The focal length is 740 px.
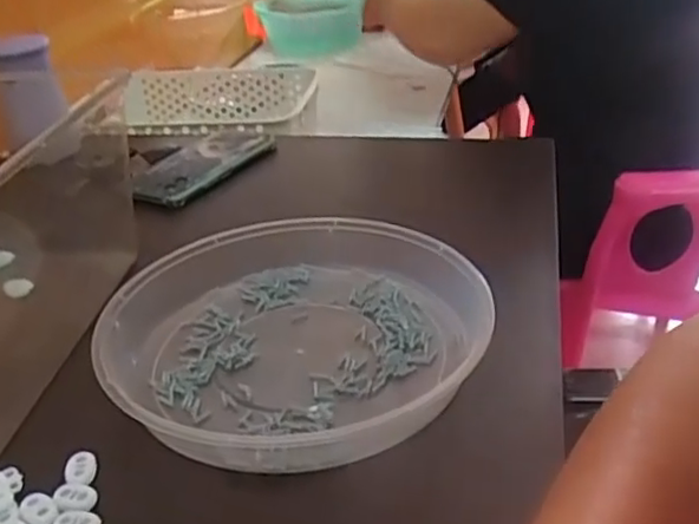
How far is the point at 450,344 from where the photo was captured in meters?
0.461

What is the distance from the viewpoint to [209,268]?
1.811 feet

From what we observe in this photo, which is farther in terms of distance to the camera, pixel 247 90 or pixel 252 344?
pixel 247 90

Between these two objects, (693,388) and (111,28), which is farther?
(111,28)

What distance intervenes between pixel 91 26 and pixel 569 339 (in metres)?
1.267

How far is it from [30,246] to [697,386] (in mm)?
505

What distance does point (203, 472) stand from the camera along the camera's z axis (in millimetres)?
389

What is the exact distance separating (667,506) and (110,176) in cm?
60.5

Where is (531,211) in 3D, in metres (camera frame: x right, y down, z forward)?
(0.191, -0.053, 0.779)

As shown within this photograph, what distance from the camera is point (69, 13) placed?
1.648 metres

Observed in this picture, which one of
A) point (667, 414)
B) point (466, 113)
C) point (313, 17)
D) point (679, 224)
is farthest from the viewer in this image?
point (466, 113)

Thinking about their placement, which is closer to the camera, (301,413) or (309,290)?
(301,413)

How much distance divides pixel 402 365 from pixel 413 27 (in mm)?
839

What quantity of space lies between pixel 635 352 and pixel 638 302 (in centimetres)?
66.7

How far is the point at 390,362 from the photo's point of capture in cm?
45.3

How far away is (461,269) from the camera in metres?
0.492

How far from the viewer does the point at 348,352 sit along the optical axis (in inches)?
18.48

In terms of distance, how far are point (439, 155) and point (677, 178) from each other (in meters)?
0.342

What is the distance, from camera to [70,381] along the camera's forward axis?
0.446 meters

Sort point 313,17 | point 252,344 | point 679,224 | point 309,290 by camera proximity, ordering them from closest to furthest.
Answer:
point 252,344 < point 309,290 < point 679,224 < point 313,17

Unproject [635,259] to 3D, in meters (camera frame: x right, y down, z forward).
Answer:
(0.402, -0.004, 1.045)

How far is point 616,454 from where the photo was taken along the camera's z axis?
28.1 cm

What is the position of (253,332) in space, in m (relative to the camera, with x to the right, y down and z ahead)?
(-0.064, 0.047, 0.497)
